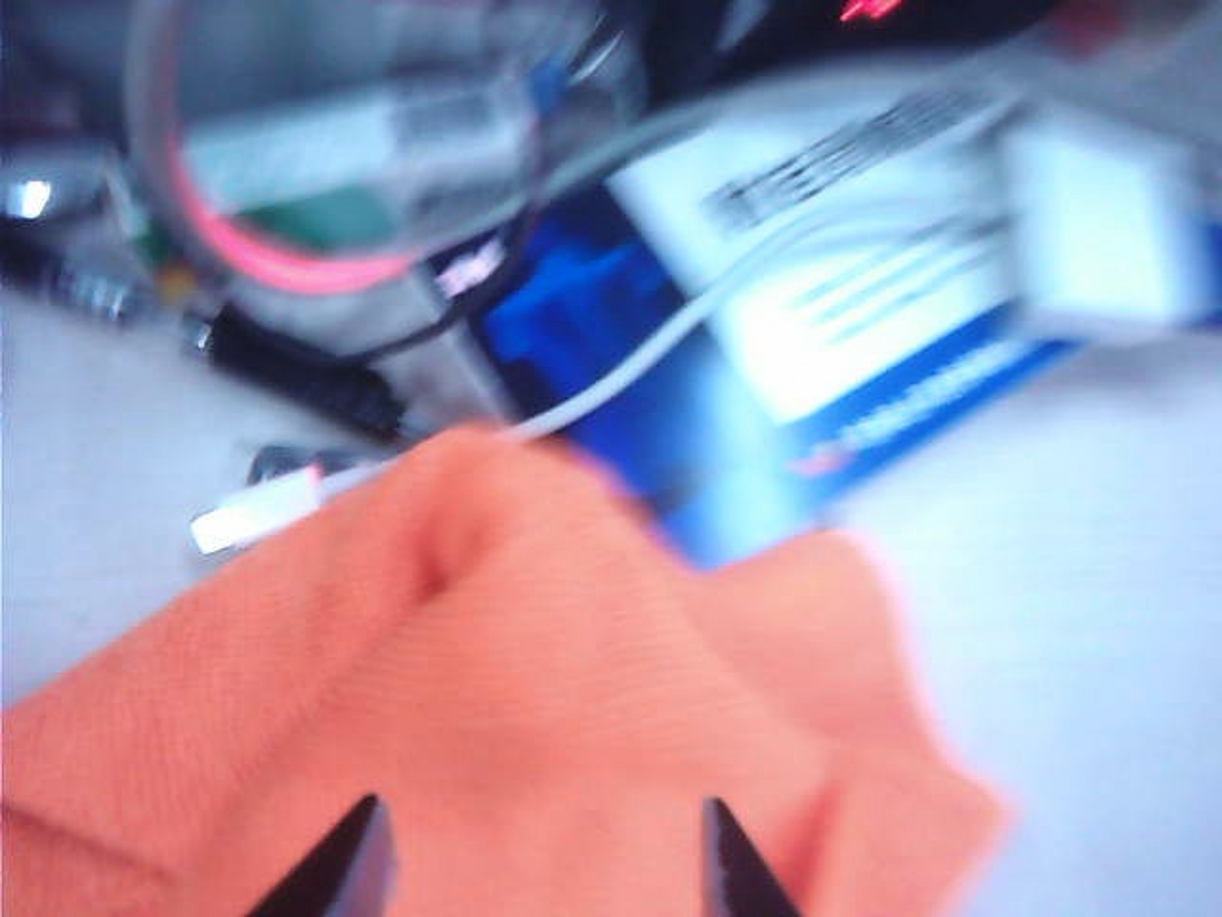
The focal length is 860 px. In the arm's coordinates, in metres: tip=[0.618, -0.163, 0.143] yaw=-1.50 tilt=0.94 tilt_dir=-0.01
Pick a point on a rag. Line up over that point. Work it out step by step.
Rag: pixel (518, 709)
Going straight down, the gripper lands at: (529, 825)
Gap right in the image ≈ -0.003 m
Gap up in the image ≈ 0.016 m
Image right, in the arm's axes = (cos(yaw), sin(yaw)) = (cos(-1.50), sin(-1.50)) = (0.071, -0.997)
Image up, in the arm's axes = (-sin(yaw), cos(yaw)) = (0.997, 0.071)
Move = gap right · image right + gap up · image up = -0.003 · (0.071, -0.997) + 0.016 · (0.997, 0.071) = (0.016, 0.004) m
Goal = tip + move = (0.618, -0.163) + (0.016, 0.004) = (0.634, -0.159) m
Length of the move = √(0.016² + 0.004²) = 0.016 m
Lined up already (within 0.02 m)? 0.016 < 0.02, so yes
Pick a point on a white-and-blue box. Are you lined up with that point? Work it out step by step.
White-and-blue box: pixel (860, 325)
Going straight down, the gripper lands at: (529, 825)
Gap right in the image ≈ 0.068 m
Gap up in the image ≈ 0.106 m
Image right, in the arm's axes = (cos(yaw), sin(yaw)) = (cos(-1.50), sin(-1.50)) = (0.071, -0.997)
Image up, in the arm's axes = (-sin(yaw), cos(yaw)) = (0.997, 0.071)
Move = gap right · image right + gap up · image up = 0.068 · (0.071, -0.997) + 0.106 · (0.997, 0.071) = (0.111, -0.060) m
Goal = tip + move = (0.618, -0.163) + (0.111, -0.060) = (0.729, -0.223) m
Length of the move = √(0.111² + (-0.060)²) = 0.126 m
Lined up (within 0.02 m)? 0.126 ≥ 0.02, so no
